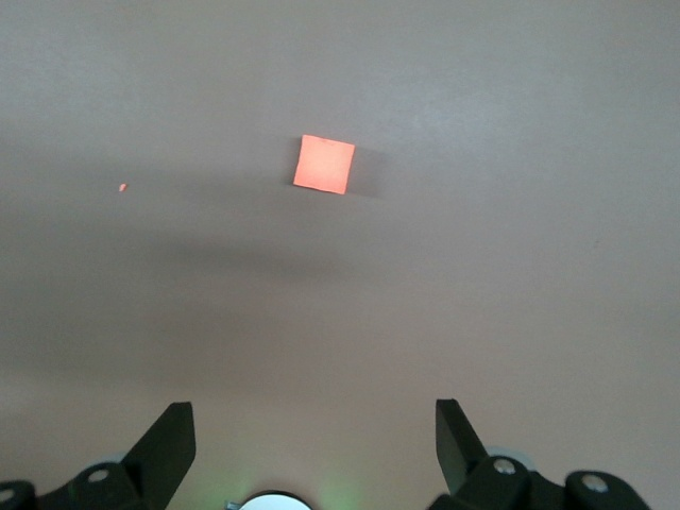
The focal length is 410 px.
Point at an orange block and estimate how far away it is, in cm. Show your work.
Location: (324, 164)
Opposite edges: (299, 159), (349, 169)
Size in the image = √((349 - 299)² + (169 - 159)²) = 51 px
True size ≈ 6.1 cm
Distance = focal length × true size / size in the image = 410 × 6.1 / 51 = 49.0 cm
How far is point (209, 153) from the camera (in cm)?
54.9
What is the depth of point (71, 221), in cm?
57.8
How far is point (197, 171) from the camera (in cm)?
55.5
